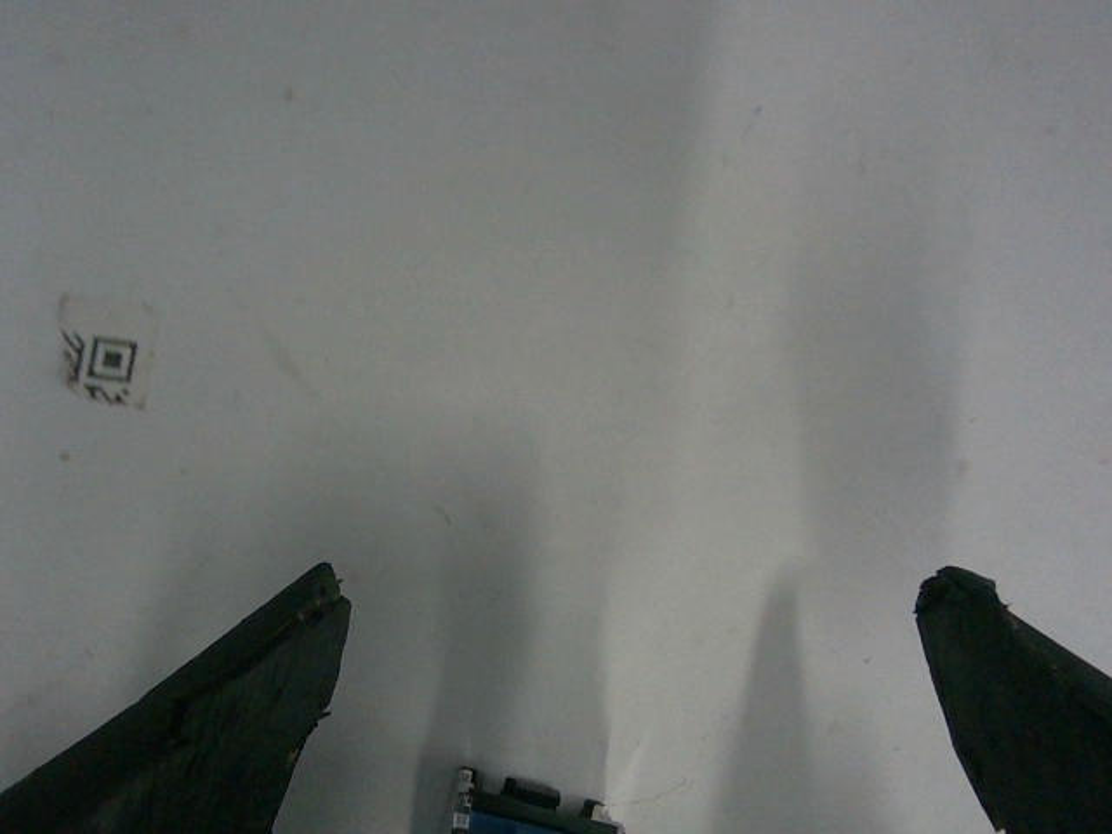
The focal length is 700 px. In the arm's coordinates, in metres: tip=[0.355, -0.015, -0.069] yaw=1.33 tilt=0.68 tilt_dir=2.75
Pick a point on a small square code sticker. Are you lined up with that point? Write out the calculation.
Small square code sticker: pixel (108, 362)
Where the gripper would land, going straight down: (599, 573)
Offset right in the image ≈ -0.090 m
Offset up in the image ≈ 0.037 m
Image right, in the arm's axes = (cos(yaw), sin(yaw)) = (cos(1.33), sin(1.33)) = (0.238, 0.971)
Image up, in the arm's axes = (-sin(yaw), cos(yaw)) = (-0.971, 0.238)
Move = offset right × image right + offset up × image up = -0.090 × (0.238, 0.971) + 0.037 × (-0.971, 0.238) = (-0.057, -0.079) m
Target = tip + move = (0.355, -0.015) + (-0.057, -0.079) = (0.298, -0.094) m
Distance to move = √((-0.057)² + (-0.079)²) = 0.097 m
Lined up (within 0.02 m)? 0.097 ≥ 0.02, so no
